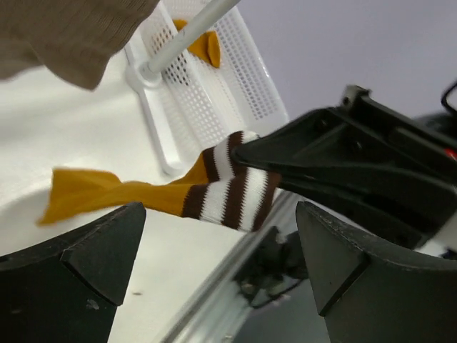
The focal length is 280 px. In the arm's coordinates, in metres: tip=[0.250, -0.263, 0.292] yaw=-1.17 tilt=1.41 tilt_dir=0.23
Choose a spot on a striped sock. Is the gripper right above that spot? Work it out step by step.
Striped sock: at (223, 192)
Going straight down, the gripper lands at: (215, 207)
Error right in the picture: about 0.004 m
Error up in the picture: about 0.009 m
Picture right, in the arm's axes = (cos(yaw), sin(yaw)) = (cos(-1.17), sin(-1.17)) = (0.390, -0.921)
Picture up, in the arm's axes = (-sin(yaw), cos(yaw)) = (0.921, 0.390)
Move = error right * picture right + error up * picture up = 0.004 * (0.390, -0.921) + 0.009 * (0.921, 0.390) = (0.010, 0.000) m
New position = tip + move = (0.250, -0.263) + (0.010, 0.000) = (0.260, -0.263) m
Distance to move = sqrt(0.010^2 + 0.000^2) = 0.010 m
Lined up (within 0.02 m)? 0.010 < 0.02, so yes
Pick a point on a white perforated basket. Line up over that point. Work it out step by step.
White perforated basket: at (210, 103)
Going straight down, the gripper lands at: (215, 207)
Error right in the picture: about 0.154 m
Error up in the picture: about 0.271 m
Picture right, in the arm's axes = (cos(yaw), sin(yaw)) = (cos(-1.17), sin(-1.17)) = (0.390, -0.921)
Picture up, in the arm's axes = (-sin(yaw), cos(yaw)) = (0.921, 0.390)
Move = error right * picture right + error up * picture up = 0.154 * (0.390, -0.921) + 0.271 * (0.921, 0.390) = (0.310, -0.036) m
New position = tip + move = (0.250, -0.263) + (0.310, -0.036) = (0.560, -0.299) m
Distance to move = sqrt(0.310^2 + (-0.036)^2) = 0.312 m
Lined up before the move (within 0.02 m)? 0.312 >= 0.02, so no
